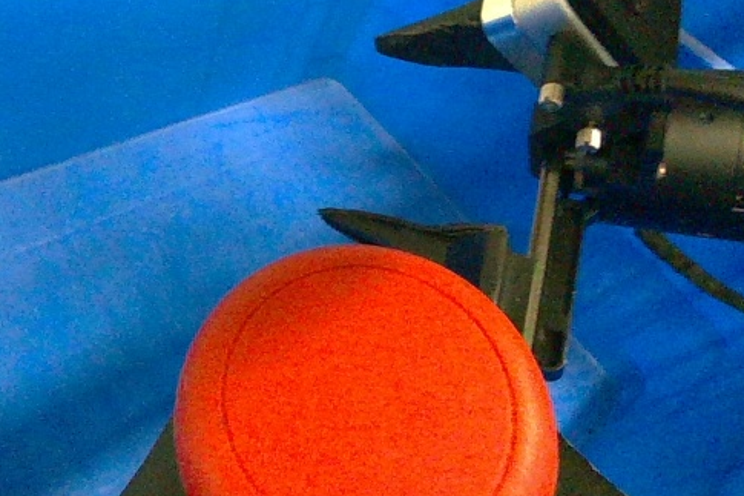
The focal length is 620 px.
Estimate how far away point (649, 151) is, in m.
0.192
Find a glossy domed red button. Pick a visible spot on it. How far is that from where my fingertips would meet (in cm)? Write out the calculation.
Where the fingertips would meet: pixel (335, 335), depth ≈ 10.0 cm
Glossy domed red button: pixel (367, 406), depth ≈ 6.2 cm
Forward = object depth - fingertip depth = 6.2 - 10.0 = -3.8 cm
Right of the fingertips ≈ 0.0 cm
Down from the fingertips ≈ -0.1 cm
Distance = √(forward² + right² + down²) = √((-3.8)² + 0.0² + (-0.1)²) = 3.8 cm
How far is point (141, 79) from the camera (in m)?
0.351
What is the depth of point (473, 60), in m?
0.277
